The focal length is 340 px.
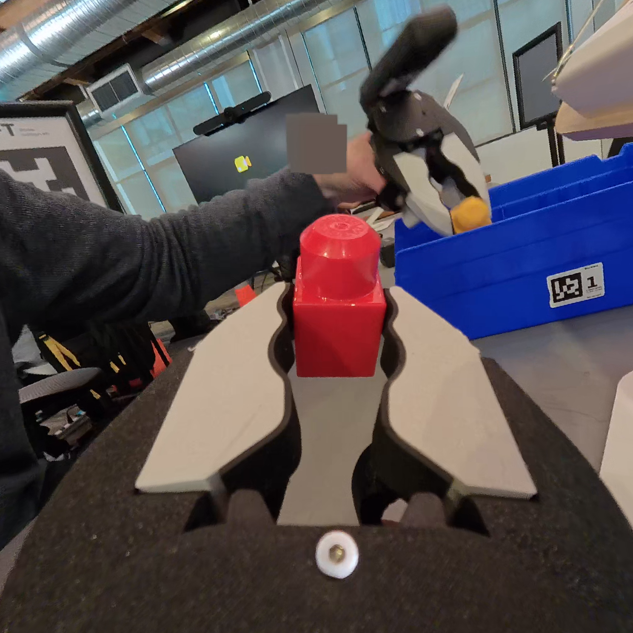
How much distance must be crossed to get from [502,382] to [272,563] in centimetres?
6.4

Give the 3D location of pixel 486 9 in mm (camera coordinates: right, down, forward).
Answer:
(1965, -3535, 3861)

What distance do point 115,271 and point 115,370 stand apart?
1471 millimetres

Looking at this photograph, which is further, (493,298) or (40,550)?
(493,298)

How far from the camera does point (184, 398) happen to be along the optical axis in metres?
0.080

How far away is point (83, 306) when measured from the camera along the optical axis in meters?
0.403

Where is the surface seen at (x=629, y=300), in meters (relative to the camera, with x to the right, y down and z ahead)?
(0.258, -0.013, 0.268)

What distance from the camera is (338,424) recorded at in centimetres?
27.3

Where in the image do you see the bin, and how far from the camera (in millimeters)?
[567, 263], 263 millimeters

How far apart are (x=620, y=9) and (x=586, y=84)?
0.053m

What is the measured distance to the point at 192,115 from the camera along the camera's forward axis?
5.057m

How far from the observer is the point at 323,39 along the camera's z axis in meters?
4.381

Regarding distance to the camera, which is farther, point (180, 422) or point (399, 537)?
point (180, 422)

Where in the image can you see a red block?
(338, 307)

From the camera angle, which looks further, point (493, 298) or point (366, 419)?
point (493, 298)

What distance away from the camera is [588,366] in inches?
9.02

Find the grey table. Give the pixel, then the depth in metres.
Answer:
(567, 352), 0.249 metres

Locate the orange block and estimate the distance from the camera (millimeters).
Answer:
(470, 215), 297 millimeters

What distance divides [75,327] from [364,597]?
5.812 feet

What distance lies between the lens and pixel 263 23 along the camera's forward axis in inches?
151.95

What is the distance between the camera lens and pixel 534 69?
1367 millimetres
